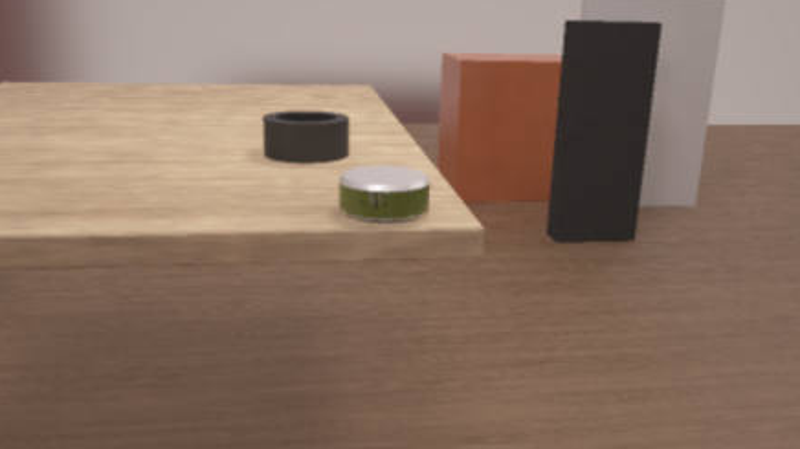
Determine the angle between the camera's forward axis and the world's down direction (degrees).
73 degrees.
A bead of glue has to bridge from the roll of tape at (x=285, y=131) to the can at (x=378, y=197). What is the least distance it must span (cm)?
17.4 cm.
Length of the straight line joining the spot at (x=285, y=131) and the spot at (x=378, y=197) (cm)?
26.9 cm.
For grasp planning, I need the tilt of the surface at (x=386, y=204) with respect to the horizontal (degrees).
90 degrees.
